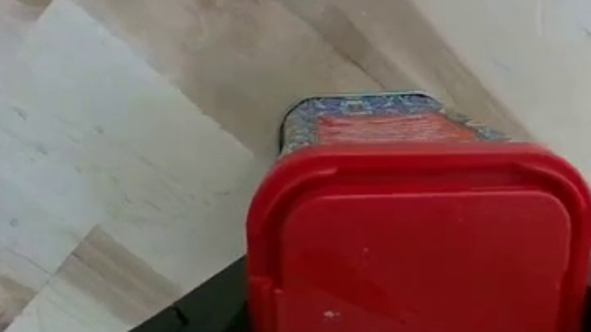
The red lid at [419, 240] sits 1.6 in from the gripper's fingertips.
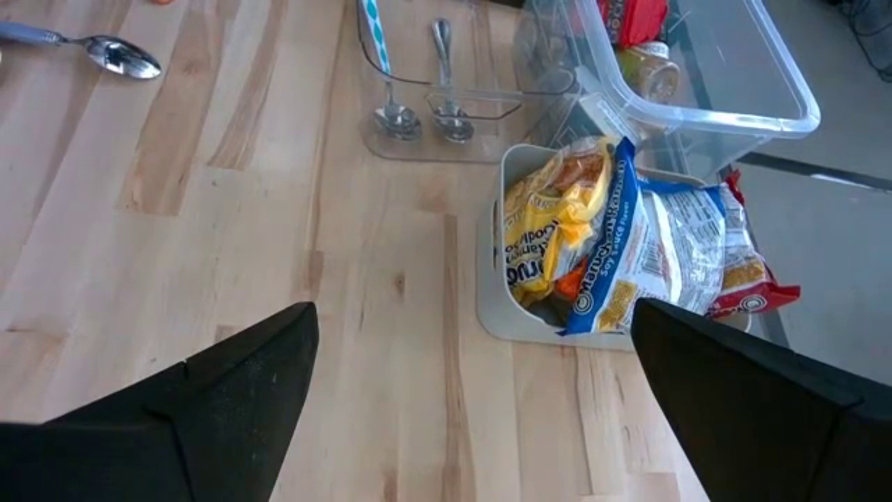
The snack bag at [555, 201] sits 8.6 in from the gripper's fingertips.
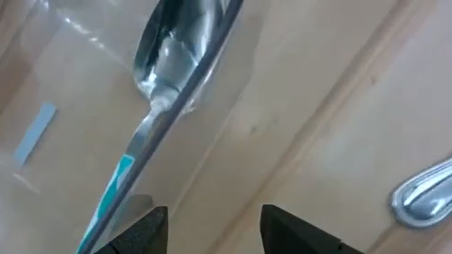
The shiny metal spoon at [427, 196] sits 3.8 in from the gripper's fingertips.
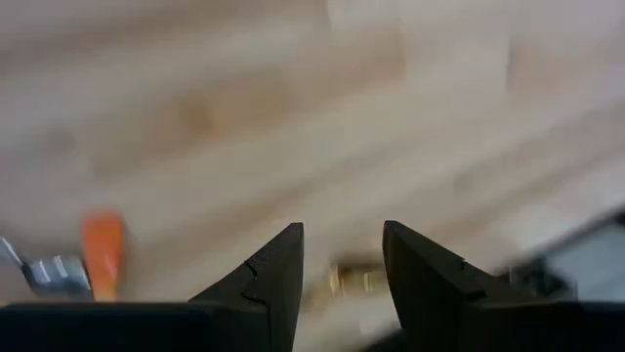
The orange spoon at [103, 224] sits 6.6 in from the gripper's fingertips.
